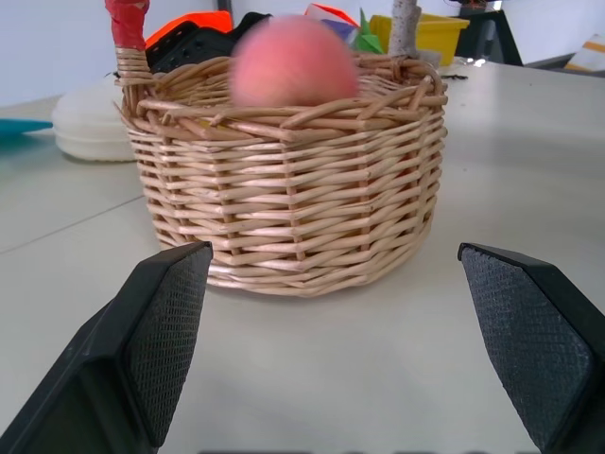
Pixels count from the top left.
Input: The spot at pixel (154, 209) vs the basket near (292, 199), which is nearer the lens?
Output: basket near (292, 199)
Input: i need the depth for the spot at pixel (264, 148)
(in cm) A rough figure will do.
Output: 17
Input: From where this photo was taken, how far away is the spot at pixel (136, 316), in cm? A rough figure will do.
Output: 6
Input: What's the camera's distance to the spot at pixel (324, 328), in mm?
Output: 199
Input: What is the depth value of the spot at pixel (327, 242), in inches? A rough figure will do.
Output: 8
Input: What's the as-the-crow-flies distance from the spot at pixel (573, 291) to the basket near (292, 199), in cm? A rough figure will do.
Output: 12
